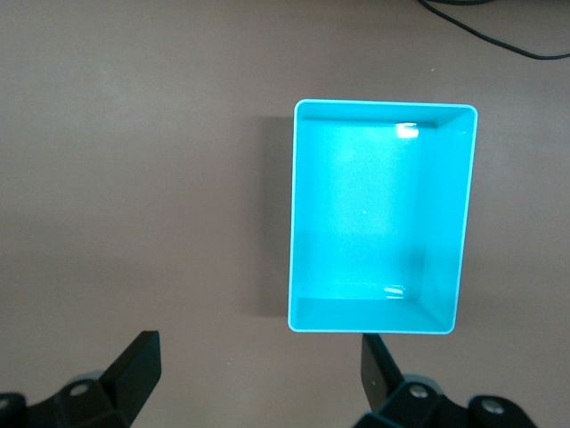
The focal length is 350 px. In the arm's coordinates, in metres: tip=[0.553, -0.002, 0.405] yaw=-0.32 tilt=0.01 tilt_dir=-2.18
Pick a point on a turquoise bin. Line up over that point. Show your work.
Turquoise bin: at (383, 169)
Going straight down, the gripper lands at: (278, 221)
Gap right in the image ≈ 0.167 m
Gap up in the image ≈ 0.081 m
Image right, in the arm's axes = (cos(yaw), sin(yaw)) = (cos(-0.32), sin(-0.32)) = (0.949, -0.315)
Image up, in the arm's axes = (-sin(yaw), cos(yaw)) = (0.315, 0.949)
Move = gap right · image right + gap up · image up = 0.167 · (0.949, -0.315) + 0.081 · (0.315, 0.949) = (0.184, 0.024) m
Target = tip + move = (0.553, -0.002) + (0.184, 0.024) = (0.737, 0.022) m
Distance to move = √(0.184² + 0.024²) = 0.186 m
Lined up to begin with (within 0.02 m)? 0.186 ≥ 0.02, so no
